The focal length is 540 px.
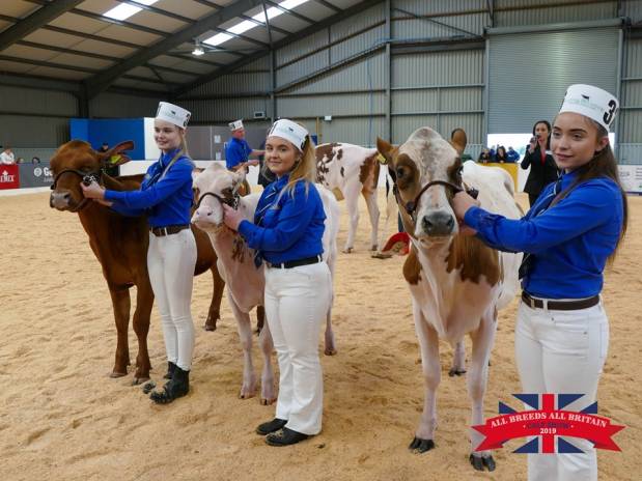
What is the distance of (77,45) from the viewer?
2009 cm

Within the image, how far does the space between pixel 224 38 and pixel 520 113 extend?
12.8 meters

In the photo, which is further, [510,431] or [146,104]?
[146,104]

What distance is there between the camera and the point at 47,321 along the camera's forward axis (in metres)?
5.27

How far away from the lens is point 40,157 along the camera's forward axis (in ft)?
75.5

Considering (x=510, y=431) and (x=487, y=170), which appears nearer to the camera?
(x=510, y=431)

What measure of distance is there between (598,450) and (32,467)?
3023 millimetres

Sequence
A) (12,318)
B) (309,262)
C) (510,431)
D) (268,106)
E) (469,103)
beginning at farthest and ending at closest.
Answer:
(268,106) > (469,103) > (12,318) > (309,262) > (510,431)

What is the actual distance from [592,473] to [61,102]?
85.7 feet

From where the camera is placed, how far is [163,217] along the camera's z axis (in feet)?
11.6

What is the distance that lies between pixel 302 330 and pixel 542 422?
1.39 metres

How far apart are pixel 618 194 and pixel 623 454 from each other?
5.65 feet

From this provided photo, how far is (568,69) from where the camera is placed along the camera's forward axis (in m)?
20.7

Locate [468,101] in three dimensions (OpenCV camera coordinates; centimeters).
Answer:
(608, -576, 2245)

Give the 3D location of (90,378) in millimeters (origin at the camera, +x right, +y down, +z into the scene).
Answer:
(-1706, 1026, 4029)

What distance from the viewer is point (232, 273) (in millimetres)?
3506

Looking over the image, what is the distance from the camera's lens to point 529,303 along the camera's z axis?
2.09 m

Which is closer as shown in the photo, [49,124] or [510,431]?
[510,431]

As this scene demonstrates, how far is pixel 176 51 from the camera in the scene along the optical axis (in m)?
23.4

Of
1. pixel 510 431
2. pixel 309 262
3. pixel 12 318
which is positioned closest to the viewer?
pixel 510 431

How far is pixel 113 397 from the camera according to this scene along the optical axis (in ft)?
12.2

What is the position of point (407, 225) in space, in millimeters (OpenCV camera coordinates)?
(391, -68, 2468)

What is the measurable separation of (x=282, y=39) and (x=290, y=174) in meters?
24.2
